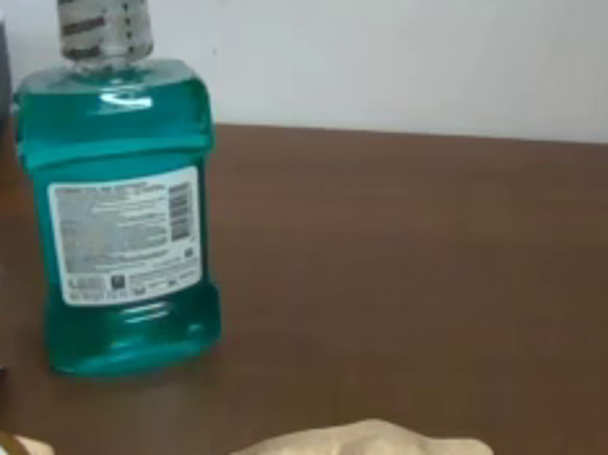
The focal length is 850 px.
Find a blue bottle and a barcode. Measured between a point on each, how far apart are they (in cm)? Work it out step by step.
Blue bottle: pixel (115, 110), depth: about 31.6 cm
Barcode: pixel (185, 188), depth: about 34.4 cm
Offset in the image plane: about 3.5 cm
Depth offset = 34.4 - 31.6 = 2.8 cm
Straight-line distance = sqrt(offset in the image plane^2 + depth offset^2) = sqrt(3.5^2 + 2.8^2) = 4.5 cm
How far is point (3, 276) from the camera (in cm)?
43.6
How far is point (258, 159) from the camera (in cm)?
57.8
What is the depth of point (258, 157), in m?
0.58
